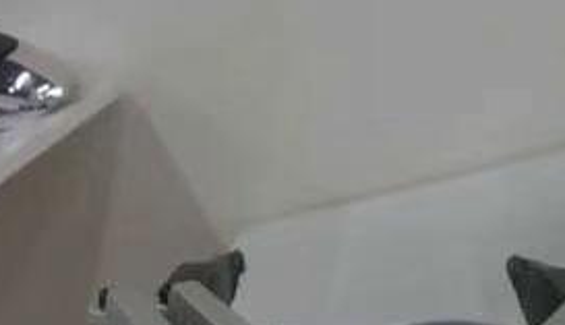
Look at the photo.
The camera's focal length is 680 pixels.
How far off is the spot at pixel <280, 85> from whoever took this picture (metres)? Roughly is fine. ~0.76 metres
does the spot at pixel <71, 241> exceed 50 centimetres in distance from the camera Yes
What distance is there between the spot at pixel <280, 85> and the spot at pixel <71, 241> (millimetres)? ~333 millimetres
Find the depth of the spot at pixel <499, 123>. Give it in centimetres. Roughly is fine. ~73 centimetres
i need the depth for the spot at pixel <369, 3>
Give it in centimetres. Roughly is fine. ~71 centimetres
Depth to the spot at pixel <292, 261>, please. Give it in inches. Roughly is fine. ~28 inches
